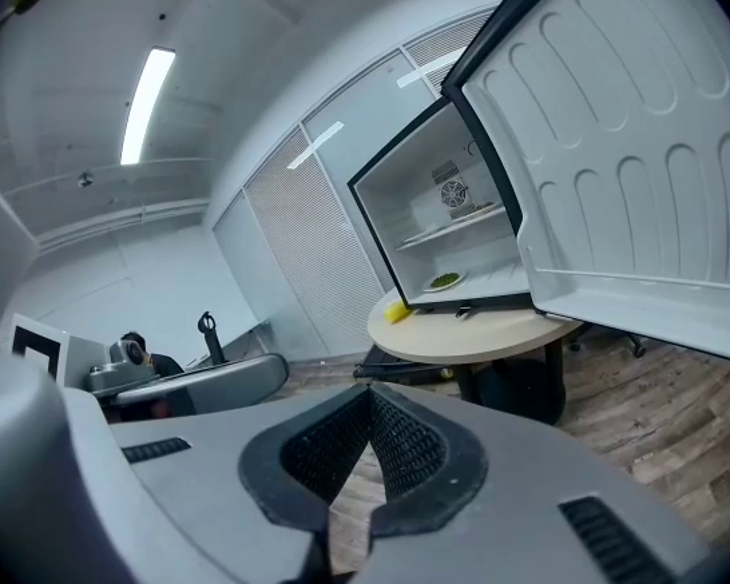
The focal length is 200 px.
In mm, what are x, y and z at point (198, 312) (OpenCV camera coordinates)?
(-2362, 295, 2400)

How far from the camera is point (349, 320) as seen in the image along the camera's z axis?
83.51 inches

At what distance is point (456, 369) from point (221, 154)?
340.3 centimetres

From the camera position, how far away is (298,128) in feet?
5.095

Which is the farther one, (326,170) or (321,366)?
(321,366)

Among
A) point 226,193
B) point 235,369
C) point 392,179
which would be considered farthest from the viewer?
point 226,193

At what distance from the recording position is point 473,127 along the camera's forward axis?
241mm

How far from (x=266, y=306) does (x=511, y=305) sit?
288.0cm

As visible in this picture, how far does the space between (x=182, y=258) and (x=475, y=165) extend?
353.5 cm

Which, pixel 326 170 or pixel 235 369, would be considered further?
pixel 326 170

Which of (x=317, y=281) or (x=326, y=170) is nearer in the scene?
(x=326, y=170)

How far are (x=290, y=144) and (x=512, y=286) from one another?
2180 mm

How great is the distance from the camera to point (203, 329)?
1621 millimetres

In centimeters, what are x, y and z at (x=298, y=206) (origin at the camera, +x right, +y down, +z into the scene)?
(-66.5, -85.5, 187.4)

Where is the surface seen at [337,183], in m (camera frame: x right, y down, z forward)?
(-0.244, -0.952, 1.634)

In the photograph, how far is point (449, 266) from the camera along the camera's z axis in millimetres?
683

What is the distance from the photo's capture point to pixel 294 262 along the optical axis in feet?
7.081

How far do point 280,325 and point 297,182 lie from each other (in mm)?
1894

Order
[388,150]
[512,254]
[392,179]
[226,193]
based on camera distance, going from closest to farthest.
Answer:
1. [388,150]
2. [512,254]
3. [392,179]
4. [226,193]

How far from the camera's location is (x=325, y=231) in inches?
72.88

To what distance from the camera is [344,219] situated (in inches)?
67.98

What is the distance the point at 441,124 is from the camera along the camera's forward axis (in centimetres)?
34.6

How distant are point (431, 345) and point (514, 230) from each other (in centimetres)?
29.9
